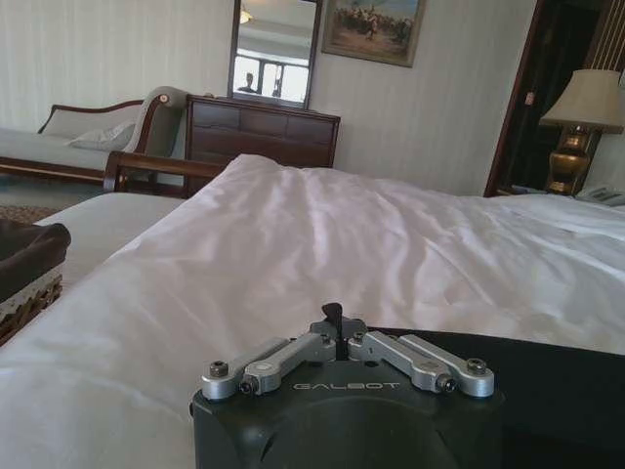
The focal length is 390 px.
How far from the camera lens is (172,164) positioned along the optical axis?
1548mm

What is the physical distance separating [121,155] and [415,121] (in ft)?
8.726

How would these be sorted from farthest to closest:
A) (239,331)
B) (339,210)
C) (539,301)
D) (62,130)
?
(62,130) > (339,210) > (539,301) > (239,331)

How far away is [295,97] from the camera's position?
3303mm

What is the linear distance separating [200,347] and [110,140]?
282.8 centimetres

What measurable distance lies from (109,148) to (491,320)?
2.884 m

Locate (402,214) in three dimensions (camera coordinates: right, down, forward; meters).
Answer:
(0.213, -0.061, 0.926)

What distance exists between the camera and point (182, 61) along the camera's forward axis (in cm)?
316.2

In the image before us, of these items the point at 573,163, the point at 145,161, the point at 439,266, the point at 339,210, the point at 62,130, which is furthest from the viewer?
the point at 62,130

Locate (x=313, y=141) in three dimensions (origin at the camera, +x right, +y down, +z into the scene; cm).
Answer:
(-0.1, -76.2, 298.2)

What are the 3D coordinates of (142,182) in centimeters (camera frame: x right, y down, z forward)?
(-146.1, -49.0, 326.8)

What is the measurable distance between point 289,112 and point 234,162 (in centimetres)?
171.7

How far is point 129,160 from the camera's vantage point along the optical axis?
5.006ft

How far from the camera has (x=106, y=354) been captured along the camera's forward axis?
0.247m

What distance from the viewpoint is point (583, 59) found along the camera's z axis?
3156 mm

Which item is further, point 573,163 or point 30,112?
point 30,112

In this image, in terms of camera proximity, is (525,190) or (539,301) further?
(525,190)

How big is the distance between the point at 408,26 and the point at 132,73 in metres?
2.330

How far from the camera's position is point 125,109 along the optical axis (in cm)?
309.0

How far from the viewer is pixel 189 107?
2846 millimetres

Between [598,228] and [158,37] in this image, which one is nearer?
[598,228]

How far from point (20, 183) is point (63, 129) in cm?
53.5

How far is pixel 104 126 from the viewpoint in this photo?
3.002 metres
